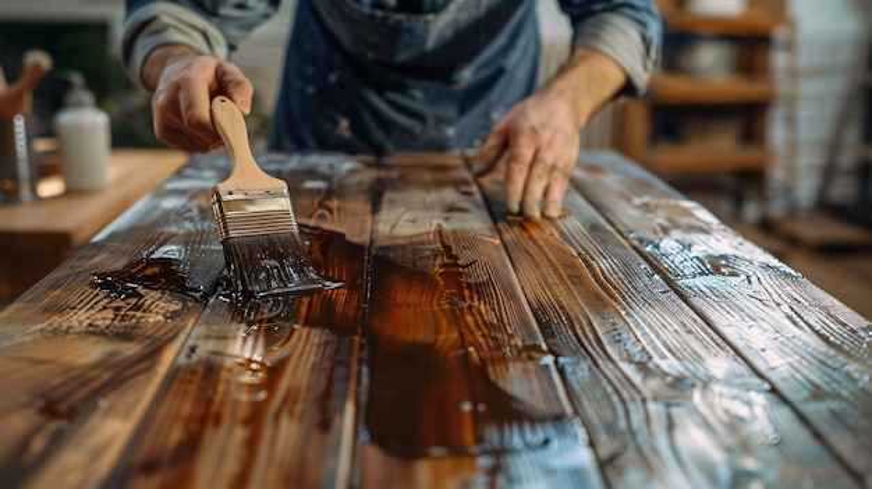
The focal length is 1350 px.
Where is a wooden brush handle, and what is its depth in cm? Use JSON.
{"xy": [238, 148], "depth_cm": 111.9}
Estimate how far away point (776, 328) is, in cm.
98.1
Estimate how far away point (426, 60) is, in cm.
159.0
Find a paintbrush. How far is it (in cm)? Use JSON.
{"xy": [258, 219], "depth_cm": 109.2}
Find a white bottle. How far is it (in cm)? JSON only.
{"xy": [82, 138], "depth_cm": 207.0}
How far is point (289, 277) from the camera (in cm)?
105.2
